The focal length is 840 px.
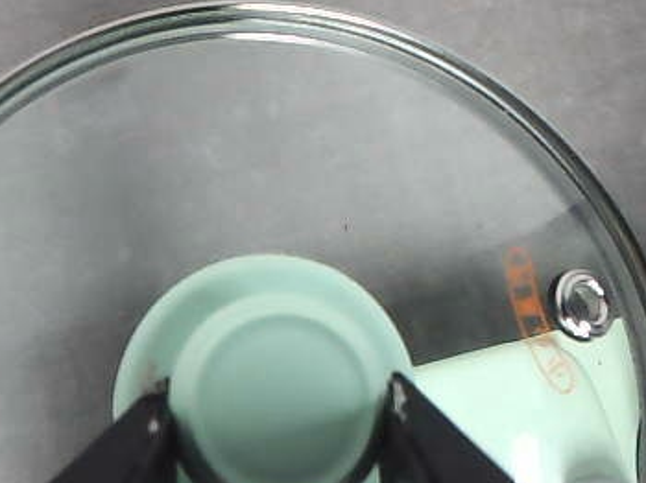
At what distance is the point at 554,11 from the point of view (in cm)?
51.9

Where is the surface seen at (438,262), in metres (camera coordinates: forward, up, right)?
(0.463, -0.011, 0.063)

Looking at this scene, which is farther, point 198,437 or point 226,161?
point 226,161

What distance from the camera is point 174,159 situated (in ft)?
1.506

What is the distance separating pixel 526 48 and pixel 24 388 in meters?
0.345

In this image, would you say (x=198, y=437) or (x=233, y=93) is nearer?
(x=198, y=437)

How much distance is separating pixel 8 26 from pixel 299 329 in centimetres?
41.6

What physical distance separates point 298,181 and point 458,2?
0.155 meters

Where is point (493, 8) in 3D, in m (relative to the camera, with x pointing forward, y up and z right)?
(0.514, 0.143, 0.104)

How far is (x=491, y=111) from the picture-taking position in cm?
17.8

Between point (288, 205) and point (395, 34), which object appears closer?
point (395, 34)

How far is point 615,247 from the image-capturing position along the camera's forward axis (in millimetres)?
171

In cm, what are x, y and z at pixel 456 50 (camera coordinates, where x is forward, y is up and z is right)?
(50.3, 11.5, 8.0)

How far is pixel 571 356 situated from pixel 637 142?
0.696 feet

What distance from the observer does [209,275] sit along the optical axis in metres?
0.124

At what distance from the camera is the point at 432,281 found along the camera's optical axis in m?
0.460

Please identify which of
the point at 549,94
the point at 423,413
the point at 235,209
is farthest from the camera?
the point at 549,94

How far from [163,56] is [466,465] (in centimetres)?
10.6

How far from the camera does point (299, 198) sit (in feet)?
1.523

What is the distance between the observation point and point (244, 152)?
466 millimetres

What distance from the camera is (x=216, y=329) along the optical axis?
4.43 inches

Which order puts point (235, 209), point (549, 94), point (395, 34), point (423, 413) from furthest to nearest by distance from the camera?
point (549, 94)
point (235, 209)
point (395, 34)
point (423, 413)

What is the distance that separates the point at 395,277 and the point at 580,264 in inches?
11.19
